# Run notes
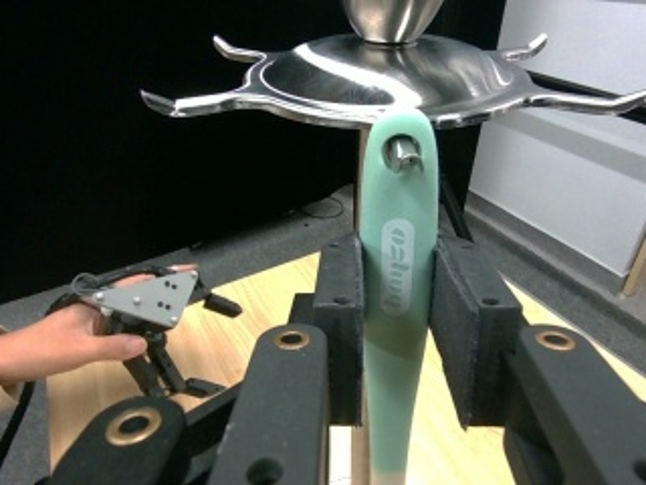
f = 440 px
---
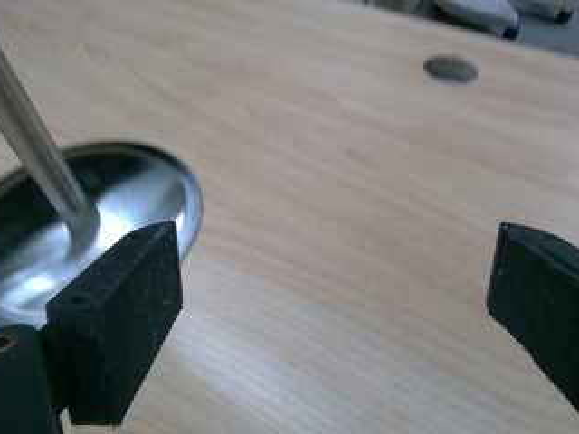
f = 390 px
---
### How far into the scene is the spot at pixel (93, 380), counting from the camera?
7 cm

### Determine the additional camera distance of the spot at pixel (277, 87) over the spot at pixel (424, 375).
16 cm

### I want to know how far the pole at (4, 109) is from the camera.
18 cm

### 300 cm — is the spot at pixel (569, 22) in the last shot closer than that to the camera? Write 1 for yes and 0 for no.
1

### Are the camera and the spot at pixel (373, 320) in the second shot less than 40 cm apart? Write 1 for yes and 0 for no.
1

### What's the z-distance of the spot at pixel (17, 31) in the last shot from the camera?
41 cm

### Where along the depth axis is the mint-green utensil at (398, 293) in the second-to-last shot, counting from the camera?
10 cm

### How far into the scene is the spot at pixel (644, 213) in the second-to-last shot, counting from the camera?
131 cm

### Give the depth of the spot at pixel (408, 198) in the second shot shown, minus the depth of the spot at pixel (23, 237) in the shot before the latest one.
-107 cm

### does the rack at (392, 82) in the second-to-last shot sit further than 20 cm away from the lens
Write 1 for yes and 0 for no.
0

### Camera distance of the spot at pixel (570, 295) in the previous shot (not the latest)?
149 cm

